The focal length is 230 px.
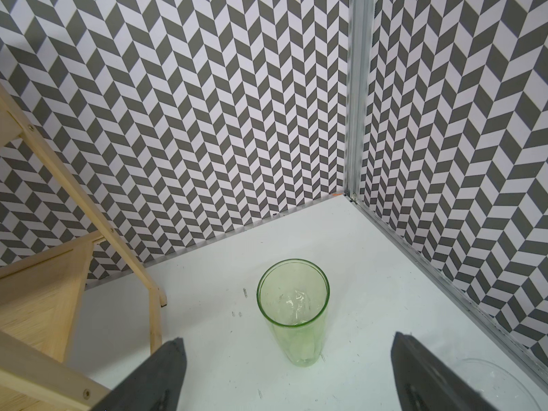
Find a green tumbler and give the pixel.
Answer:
(293, 313)

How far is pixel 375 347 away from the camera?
324 mm

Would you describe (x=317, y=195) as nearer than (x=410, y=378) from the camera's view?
No

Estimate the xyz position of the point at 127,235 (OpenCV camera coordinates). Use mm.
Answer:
(-314, 62, 490)

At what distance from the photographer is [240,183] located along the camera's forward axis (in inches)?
20.77

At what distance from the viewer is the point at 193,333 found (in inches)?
14.67

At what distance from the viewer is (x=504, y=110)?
0.286 meters

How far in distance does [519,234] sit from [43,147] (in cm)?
59.0

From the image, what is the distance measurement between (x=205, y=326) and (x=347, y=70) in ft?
1.776

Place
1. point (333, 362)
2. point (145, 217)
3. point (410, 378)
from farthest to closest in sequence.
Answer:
point (145, 217) → point (333, 362) → point (410, 378)

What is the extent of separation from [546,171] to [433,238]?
8.23 inches

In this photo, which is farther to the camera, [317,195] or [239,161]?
[317,195]

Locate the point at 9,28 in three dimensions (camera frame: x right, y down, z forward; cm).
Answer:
(-34.2, -21.2, 30.8)

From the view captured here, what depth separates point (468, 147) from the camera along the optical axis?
339 mm

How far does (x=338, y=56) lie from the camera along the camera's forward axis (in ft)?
1.558

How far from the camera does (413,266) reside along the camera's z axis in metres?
0.417

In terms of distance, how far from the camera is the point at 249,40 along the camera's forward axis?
1.338 feet

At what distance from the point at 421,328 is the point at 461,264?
15.1 centimetres
